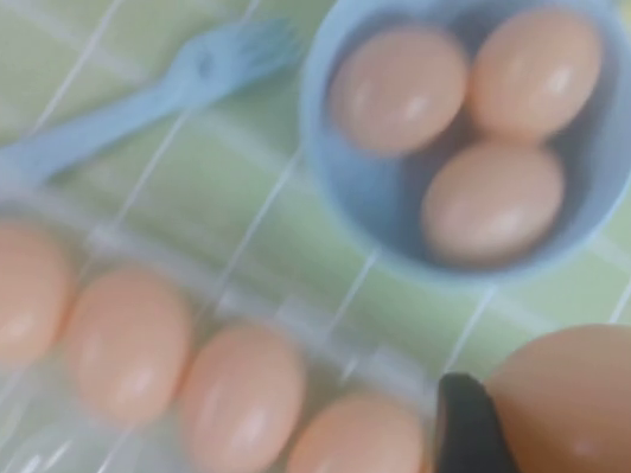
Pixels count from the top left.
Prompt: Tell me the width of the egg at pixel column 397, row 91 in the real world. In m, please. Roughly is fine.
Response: Approximately 0.05 m.

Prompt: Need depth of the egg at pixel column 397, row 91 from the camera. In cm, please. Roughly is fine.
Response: Approximately 26 cm.

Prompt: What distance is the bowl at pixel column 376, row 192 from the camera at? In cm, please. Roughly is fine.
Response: Approximately 27 cm.

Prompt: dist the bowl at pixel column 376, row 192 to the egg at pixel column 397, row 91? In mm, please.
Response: Approximately 38 mm.

